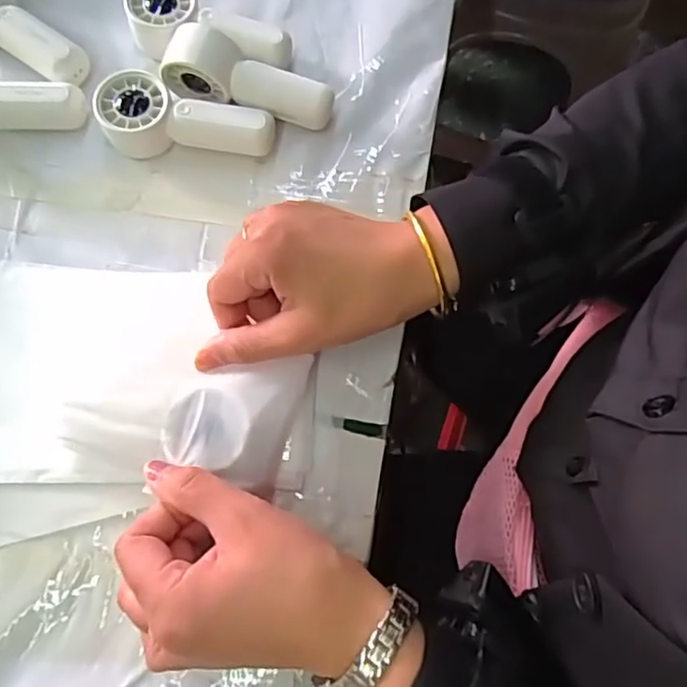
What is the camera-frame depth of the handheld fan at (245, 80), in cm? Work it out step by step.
Edges: (163, 55), (334, 97)
Actual size across the view ≈ 11.4 cm
Size in pixels = √((334 - 163)² + (97 - 55)²) = 176 px
Focal length ≈ 620 px
Depth = focal length × actual size / size in pixels = 620 × 11.4 / 176 = 40.2 cm
